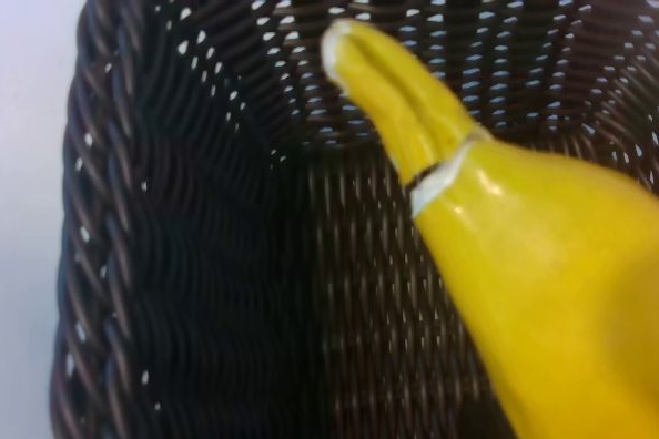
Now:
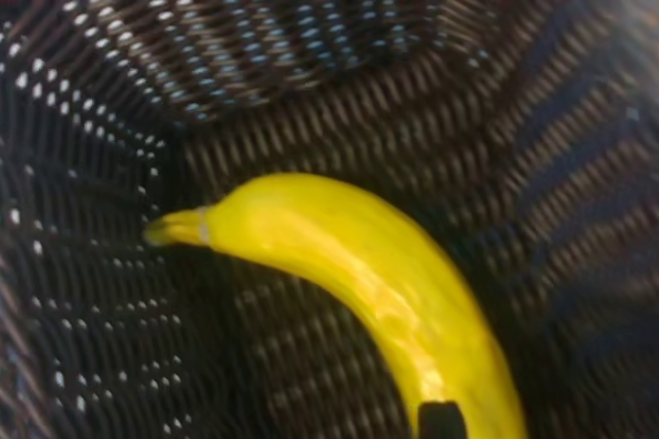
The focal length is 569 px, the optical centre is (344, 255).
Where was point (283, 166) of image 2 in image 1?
[404, 213]
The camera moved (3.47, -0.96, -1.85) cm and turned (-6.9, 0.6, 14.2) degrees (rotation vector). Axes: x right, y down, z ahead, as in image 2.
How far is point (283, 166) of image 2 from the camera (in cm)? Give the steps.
Match in image 1: (404, 213)
Lens distortion: small
Without the rotation = (404, 213) rotated by (6.9, -0.6, -14.2) degrees = (378, 131)
Disparity in x = 378 - 283 = 95 px
Pixels from centre = 378 - 344 = 34 px
Depth = (focal length × move right - pixels from centre × move ahead) / disparity = (569 × 3.47 - 34 × (-1.85)) / 95 = (1974.43 - (-62.9)) / 95 = 2037.33 / 95 = 21.4 cm
